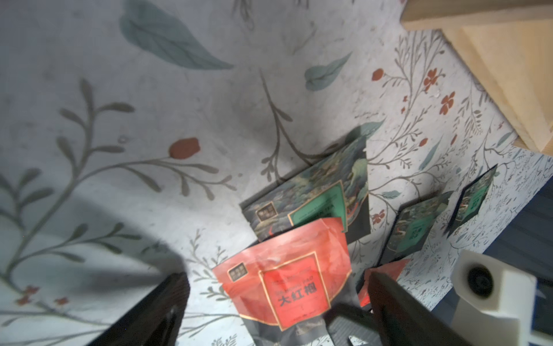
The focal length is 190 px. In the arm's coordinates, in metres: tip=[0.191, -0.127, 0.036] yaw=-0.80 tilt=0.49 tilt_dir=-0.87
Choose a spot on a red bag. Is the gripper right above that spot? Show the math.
Red bag: pixel (285, 280)
Where the gripper would land: (259, 250)
Offset right in the picture ~ 0.012 m
Offset up in the picture ~ -0.022 m
Picture right, in the arm's axes = (cos(yaw), sin(yaw)) = (cos(-0.80), sin(-0.80)) = (0.697, -0.717)
Picture up, in the arm's axes = (-sin(yaw), cos(yaw)) = (0.717, 0.697)
Move = offset right * picture right + offset up * picture up = 0.012 * (0.697, -0.717) + (-0.022) * (0.717, 0.697) = (-0.007, -0.024) m
Goal = tip + move = (0.191, -0.127) + (-0.007, -0.024) = (0.184, -0.151) m
Length of the move = sqrt((-0.007)**2 + (-0.024)**2) = 0.025 m
Lined up (within 0.02 m)? 0.025 >= 0.02, so no
